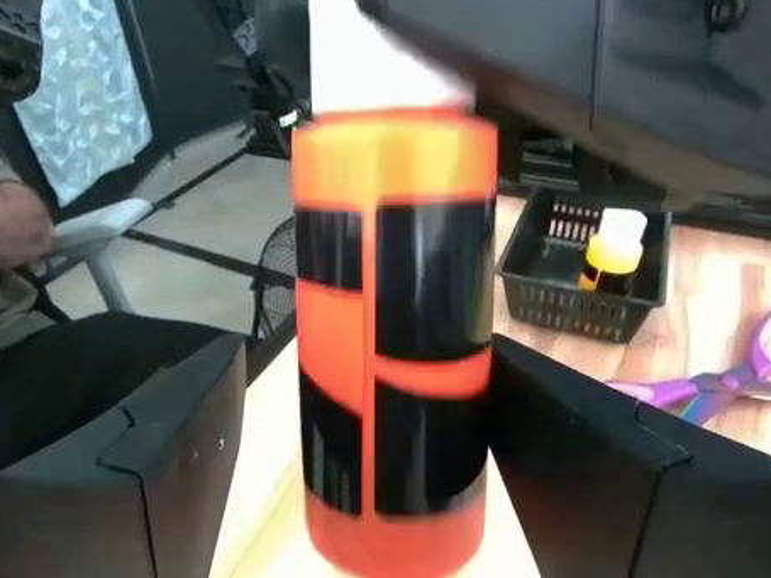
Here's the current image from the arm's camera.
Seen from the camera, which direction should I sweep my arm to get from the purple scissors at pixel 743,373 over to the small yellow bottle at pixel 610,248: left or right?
Left.

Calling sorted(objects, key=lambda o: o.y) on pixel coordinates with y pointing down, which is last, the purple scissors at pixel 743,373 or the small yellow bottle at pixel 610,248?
The purple scissors.

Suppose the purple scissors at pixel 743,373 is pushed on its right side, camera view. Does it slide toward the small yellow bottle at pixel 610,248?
Yes.

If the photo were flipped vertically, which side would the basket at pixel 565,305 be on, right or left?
Right.

